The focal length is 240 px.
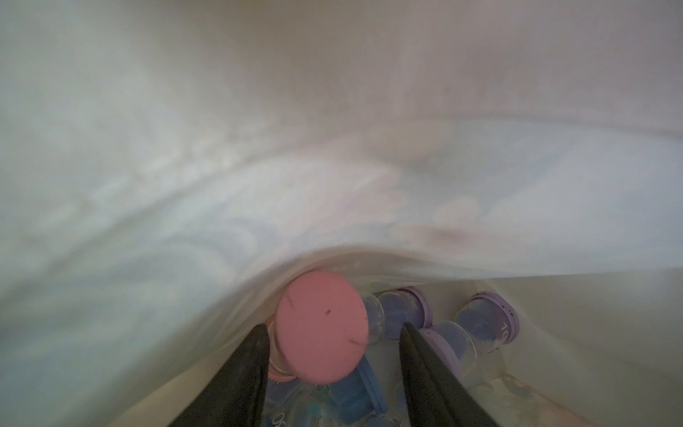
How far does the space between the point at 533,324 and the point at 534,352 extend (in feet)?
0.073

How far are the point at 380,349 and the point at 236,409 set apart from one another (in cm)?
16.3

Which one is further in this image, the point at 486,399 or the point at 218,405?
the point at 486,399

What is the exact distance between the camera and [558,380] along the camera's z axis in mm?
176

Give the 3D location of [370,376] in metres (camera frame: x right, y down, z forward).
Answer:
(0.026, 0.119, 0.182)

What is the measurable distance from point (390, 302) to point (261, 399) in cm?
14.5

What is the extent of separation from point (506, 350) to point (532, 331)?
0.136ft

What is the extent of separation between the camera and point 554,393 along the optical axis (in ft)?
0.588

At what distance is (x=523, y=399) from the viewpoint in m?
0.195

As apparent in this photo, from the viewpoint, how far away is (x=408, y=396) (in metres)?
0.081

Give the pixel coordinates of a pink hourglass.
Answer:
(322, 325)

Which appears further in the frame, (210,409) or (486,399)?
(486,399)

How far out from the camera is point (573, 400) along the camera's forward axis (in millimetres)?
165

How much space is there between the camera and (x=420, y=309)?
206 mm

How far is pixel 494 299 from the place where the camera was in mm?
215

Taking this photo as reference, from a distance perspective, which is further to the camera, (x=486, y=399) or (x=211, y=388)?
(x=486, y=399)

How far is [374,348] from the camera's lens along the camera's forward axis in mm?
198

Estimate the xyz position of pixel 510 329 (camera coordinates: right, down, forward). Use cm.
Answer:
(15.0, 9.8, 20.6)
